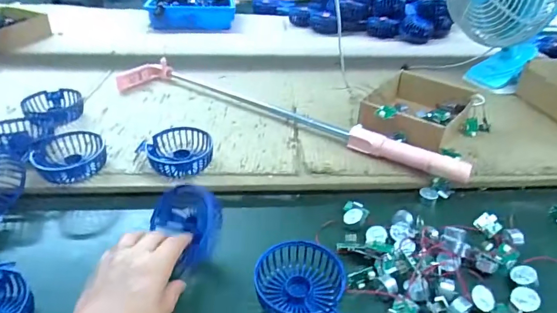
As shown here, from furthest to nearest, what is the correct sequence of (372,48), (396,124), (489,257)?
1. (372,48)
2. (396,124)
3. (489,257)

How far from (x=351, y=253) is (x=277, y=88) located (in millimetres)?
421

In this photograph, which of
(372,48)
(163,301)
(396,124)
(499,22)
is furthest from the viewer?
(372,48)

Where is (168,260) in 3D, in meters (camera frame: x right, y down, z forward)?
(-0.103, 0.098, 0.361)

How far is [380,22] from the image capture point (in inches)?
41.64

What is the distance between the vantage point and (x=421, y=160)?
520mm

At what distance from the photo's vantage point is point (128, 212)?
584 millimetres

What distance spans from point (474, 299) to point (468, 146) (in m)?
0.279

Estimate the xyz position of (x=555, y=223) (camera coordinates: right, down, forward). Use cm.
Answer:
(35.7, 8.6, 49.5)

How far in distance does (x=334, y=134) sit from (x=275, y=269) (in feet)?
0.876

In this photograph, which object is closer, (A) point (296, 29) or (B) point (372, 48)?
(B) point (372, 48)

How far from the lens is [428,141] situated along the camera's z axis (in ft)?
1.827

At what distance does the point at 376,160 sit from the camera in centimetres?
55.5

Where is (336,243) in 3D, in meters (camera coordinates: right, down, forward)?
(0.068, 0.104, 0.456)

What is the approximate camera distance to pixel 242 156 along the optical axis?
1.850 ft

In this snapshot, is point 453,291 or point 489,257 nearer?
point 453,291

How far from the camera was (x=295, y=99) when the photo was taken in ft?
2.372

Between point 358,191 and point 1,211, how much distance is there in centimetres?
45.8

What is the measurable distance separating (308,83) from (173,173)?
373 millimetres

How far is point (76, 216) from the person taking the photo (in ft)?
1.791

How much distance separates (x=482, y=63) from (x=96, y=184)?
75.3 cm

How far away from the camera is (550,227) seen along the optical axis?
1.645 ft

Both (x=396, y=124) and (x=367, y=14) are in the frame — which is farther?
(x=367, y=14)
